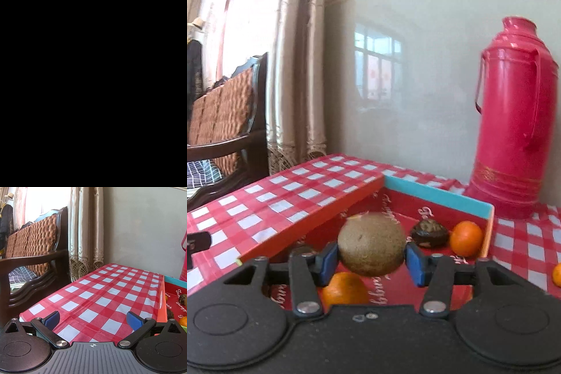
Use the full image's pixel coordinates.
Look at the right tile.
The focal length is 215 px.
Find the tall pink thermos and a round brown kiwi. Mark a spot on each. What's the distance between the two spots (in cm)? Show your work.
Tall pink thermos: pixel (517, 121), depth ≈ 25.5 cm
Round brown kiwi: pixel (371, 244), depth ≈ 11.2 cm
Gap across the image ≈ 25.9 cm
Depth gap = 25.5 − 11.2 = 14.3 cm
Distance = √(gap across the image² + depth gap²) = √(25.9² + 14.3²) = 29.6 cm
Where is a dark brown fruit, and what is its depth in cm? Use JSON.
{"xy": [430, 233], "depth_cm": 24.5}
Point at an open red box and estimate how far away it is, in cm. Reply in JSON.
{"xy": [438, 194], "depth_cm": 28.2}
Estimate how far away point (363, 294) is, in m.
0.160
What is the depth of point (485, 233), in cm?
22.3
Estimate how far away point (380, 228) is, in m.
0.118
